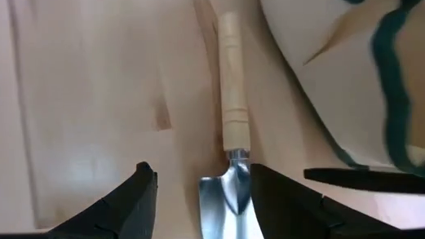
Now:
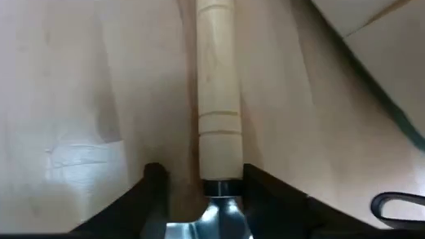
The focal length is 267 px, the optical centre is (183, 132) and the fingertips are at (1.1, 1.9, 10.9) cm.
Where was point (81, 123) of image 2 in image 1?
[145, 118]
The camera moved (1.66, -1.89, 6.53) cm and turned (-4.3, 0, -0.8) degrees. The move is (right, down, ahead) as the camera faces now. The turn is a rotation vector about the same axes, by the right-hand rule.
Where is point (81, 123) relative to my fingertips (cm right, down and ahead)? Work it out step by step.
Match in image 1: (145, 118)
Lens distortion: small
Corrected for the turn = (145, 118) rotated by (4.3, 0, 0.8) degrees = (145, 97)
Disparity in x = 145 - 81 = 64 px
Pixels from centre = 145 - 183 = -38 px
Depth = (focal length * move right - pixels from centre * move ahead) / disparity = (267 * 1.66 - (-38) * 6.53) / 64 = (443.22 - (-248.14)) / 64 = 691.36 / 64 = 10.8 cm
Right of the camera = (x - centre x) * depth / focal length = (81 - 183) * 10.8 / 267 = -4.1 cm
Down from the camera = (y - centre y) * depth / focal length = (123 - 132) * 10.8 / 267 = -0.4 cm
From the fingertips = (right, down, depth) - fingertips = (-4.1, -0.4, 10.8) - (1.1, 1.9, 10.9) = (-5.2, -2.3, -0.1) cm
Would closing now pinch that exact spot? no
